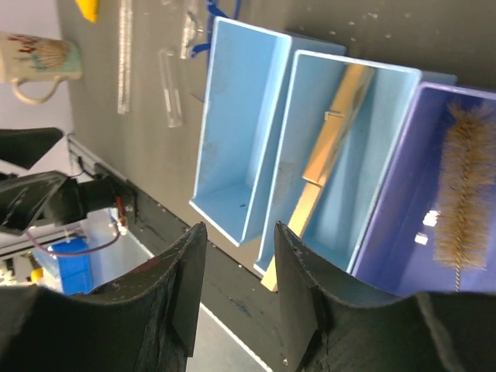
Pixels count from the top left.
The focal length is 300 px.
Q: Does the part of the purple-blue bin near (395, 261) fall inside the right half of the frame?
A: Yes.
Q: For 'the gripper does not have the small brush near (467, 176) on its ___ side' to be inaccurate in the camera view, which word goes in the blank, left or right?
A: Right.
